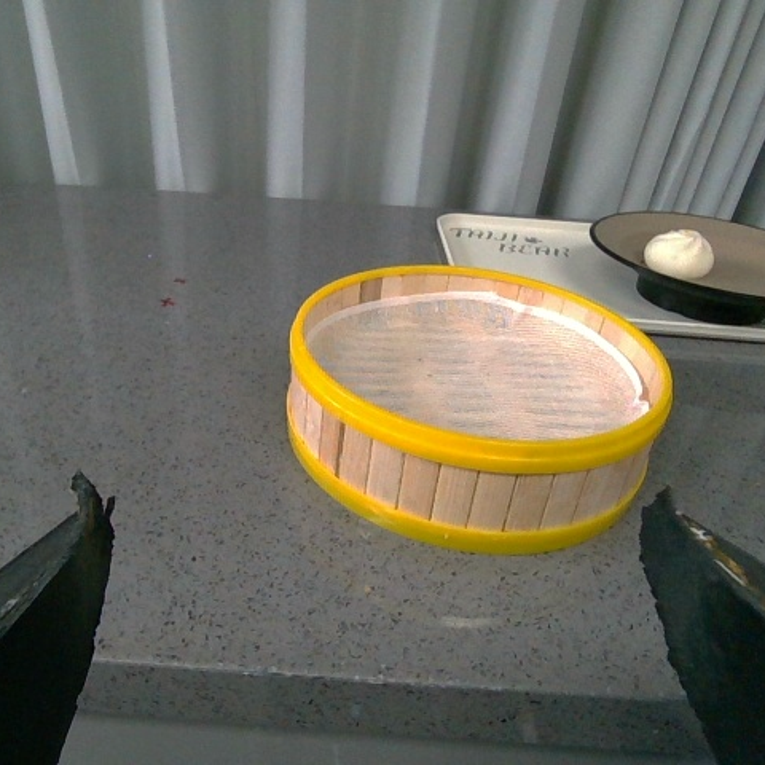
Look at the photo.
Operator: Is the steamer basket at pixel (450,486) less than 95 mm from where the fingers end? (Y/N)
Robot: N.
